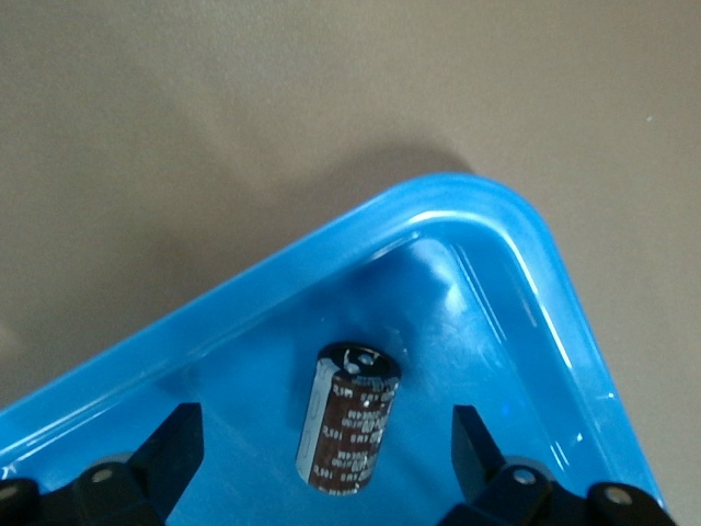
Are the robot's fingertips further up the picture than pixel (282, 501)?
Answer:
yes
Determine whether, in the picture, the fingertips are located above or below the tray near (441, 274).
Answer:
below
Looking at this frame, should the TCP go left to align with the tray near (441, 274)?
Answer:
no
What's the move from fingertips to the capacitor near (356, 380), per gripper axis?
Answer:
right: 0.4 inches, up: 1.1 inches and back: 1.0 inches
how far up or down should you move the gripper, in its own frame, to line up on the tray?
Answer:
up: 2.4 inches
